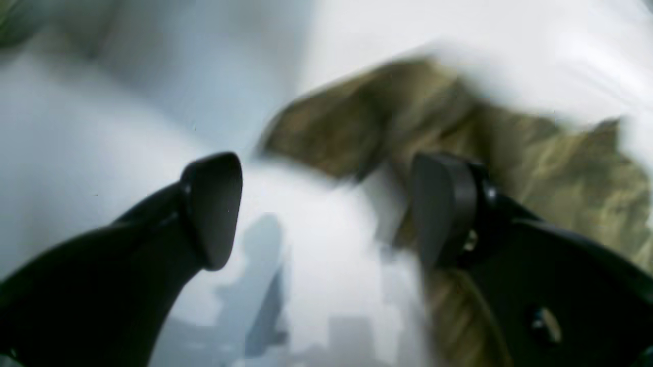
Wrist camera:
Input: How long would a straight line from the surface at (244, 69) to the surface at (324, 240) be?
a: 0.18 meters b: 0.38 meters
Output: a: 0.18 meters
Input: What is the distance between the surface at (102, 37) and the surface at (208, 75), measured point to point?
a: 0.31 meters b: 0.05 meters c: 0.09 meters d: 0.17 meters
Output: c: 0.09 meters
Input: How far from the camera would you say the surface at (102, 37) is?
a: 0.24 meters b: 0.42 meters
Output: a: 0.24 meters
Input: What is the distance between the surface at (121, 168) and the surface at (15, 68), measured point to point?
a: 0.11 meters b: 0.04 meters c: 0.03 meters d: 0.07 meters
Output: a: 0.11 meters
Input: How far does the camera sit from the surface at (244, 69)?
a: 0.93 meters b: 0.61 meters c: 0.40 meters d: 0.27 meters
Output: d: 0.27 meters
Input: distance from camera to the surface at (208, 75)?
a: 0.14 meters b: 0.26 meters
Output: b: 0.26 meters
